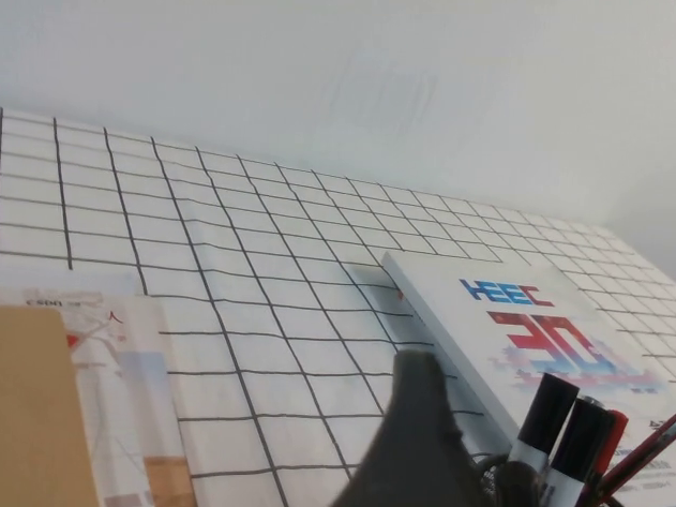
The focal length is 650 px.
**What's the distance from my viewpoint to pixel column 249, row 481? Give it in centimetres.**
34.5cm from the camera.

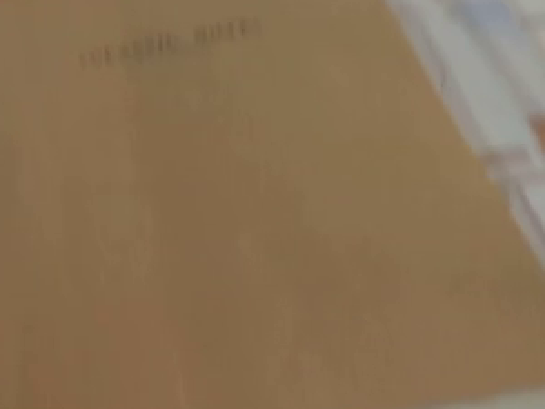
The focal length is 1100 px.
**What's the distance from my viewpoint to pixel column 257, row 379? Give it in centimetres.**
23.2cm from the camera.

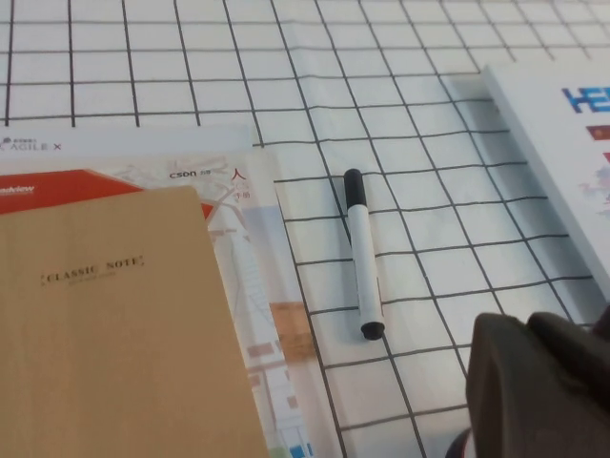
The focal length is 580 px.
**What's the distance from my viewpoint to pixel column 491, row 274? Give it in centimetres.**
43.2cm from the camera.

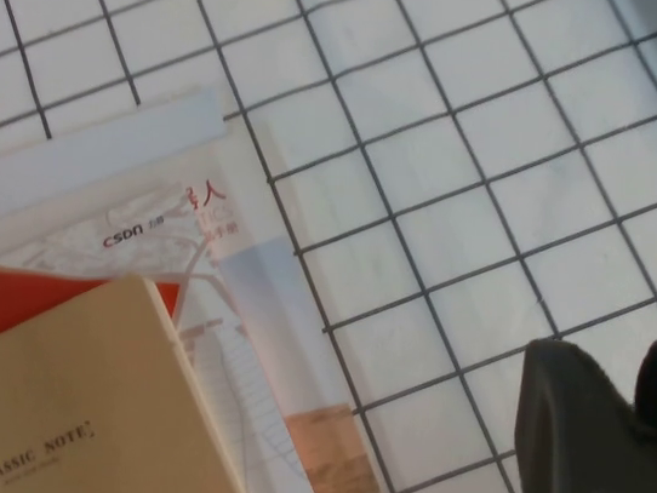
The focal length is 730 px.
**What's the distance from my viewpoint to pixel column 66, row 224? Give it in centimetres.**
34.0cm from the camera.

